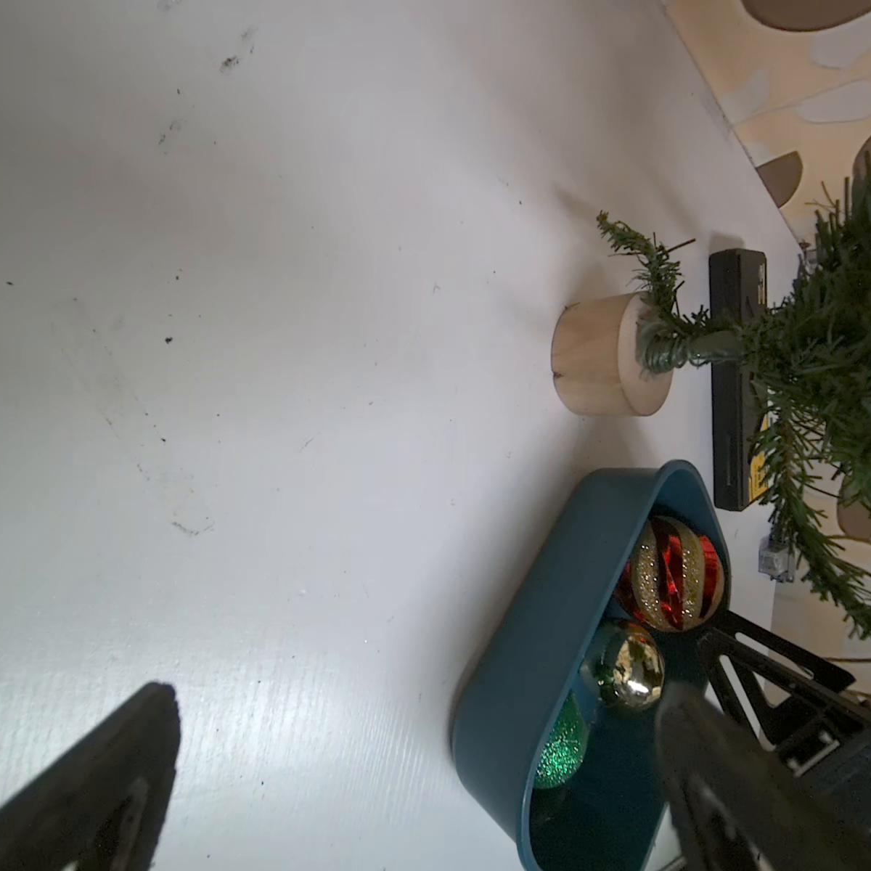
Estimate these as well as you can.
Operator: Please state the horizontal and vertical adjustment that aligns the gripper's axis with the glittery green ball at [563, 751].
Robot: right: 81 mm, then down: 184 mm
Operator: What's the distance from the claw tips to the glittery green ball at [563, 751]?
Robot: 228 mm
